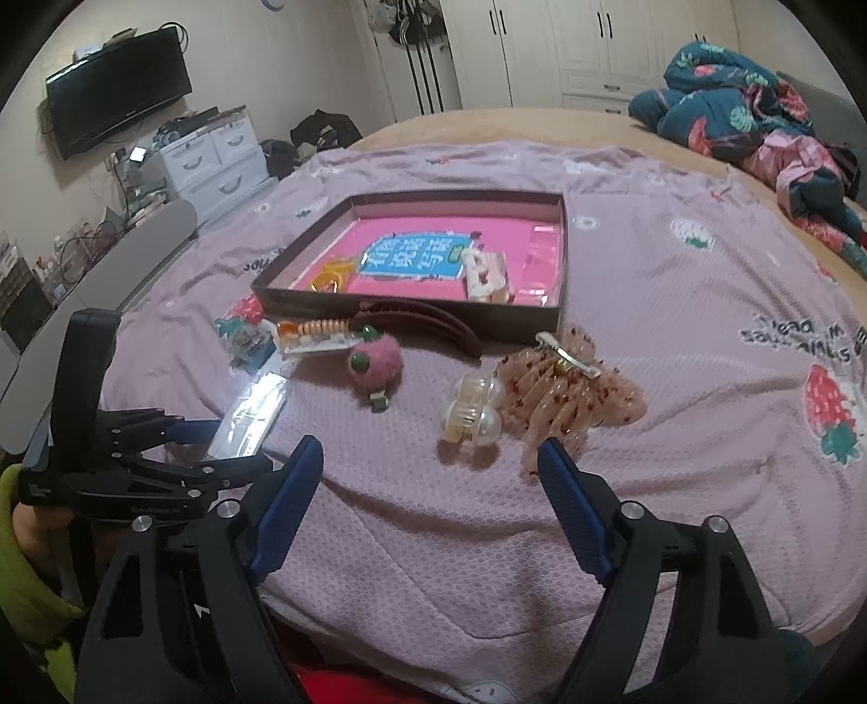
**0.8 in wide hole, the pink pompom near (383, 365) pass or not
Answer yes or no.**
no

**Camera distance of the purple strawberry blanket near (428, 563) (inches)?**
5.9 in.

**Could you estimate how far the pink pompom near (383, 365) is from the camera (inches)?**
Looks like 8.7 in.

